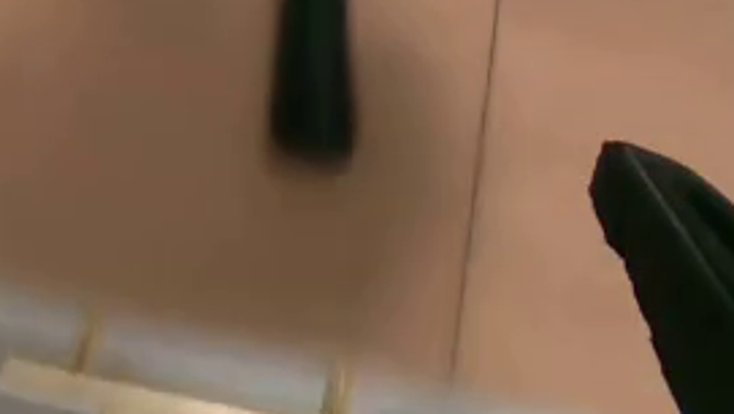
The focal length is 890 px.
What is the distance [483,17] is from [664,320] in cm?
13.8

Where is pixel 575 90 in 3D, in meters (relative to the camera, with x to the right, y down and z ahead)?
(0.051, -0.029, 0.234)

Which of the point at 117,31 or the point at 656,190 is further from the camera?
the point at 117,31

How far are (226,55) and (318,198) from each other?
0.140ft

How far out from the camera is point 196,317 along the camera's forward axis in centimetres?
19.5

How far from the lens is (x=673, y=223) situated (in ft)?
0.365

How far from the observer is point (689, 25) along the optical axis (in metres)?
0.249

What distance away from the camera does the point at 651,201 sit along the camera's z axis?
11.6 centimetres

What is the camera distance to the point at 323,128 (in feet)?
0.702

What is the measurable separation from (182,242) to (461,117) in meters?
0.076

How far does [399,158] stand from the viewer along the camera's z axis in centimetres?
21.8

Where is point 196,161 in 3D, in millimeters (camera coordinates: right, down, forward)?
(-40, -11, 206)

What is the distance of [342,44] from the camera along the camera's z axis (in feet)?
0.731

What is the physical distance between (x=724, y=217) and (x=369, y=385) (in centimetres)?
10.5

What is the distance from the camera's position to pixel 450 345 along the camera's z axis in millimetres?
207

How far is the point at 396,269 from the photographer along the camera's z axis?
210 millimetres

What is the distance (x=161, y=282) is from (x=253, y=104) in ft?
0.163

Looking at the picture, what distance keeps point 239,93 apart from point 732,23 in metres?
0.133

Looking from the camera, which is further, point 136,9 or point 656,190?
point 136,9

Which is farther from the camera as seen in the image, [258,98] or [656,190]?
[258,98]

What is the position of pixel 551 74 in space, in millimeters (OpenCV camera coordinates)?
(45, -33, 234)
